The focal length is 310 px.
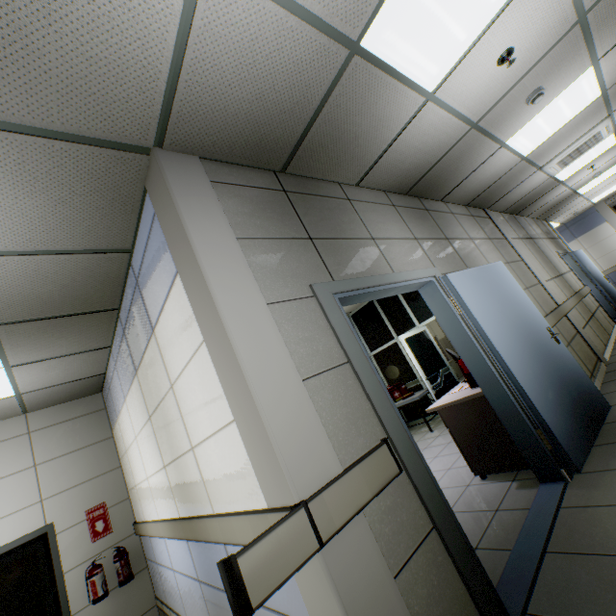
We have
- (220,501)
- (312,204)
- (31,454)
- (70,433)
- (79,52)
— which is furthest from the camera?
(70,433)

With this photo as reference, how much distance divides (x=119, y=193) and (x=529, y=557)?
3633 mm

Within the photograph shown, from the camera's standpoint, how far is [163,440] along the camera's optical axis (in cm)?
290

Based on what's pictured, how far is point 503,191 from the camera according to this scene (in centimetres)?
546

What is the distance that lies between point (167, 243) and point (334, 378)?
135 cm

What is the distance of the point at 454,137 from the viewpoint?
3293 millimetres

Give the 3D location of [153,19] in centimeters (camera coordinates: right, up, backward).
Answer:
(-70, 131, -139)

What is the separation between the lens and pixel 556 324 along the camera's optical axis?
4691mm

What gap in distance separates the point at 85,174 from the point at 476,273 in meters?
3.68

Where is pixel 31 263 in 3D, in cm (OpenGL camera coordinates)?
(-205, 33, -228)

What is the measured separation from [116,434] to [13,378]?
1793 millimetres

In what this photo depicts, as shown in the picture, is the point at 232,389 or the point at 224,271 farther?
the point at 224,271

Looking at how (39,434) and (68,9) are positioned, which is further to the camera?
(39,434)

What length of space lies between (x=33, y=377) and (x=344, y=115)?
15.1 feet

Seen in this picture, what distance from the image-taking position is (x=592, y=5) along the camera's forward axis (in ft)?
8.28

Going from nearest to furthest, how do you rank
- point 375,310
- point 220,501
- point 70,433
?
point 220,501, point 70,433, point 375,310

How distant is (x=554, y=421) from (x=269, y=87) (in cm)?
356

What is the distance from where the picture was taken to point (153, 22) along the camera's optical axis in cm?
140

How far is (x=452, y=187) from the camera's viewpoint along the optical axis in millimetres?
4375

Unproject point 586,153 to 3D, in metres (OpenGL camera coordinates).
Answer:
(5.12, 2.84, -5.66)

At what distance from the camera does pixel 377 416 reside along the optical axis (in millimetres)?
1822

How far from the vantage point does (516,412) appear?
2781mm

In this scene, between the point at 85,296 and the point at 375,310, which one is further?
the point at 375,310
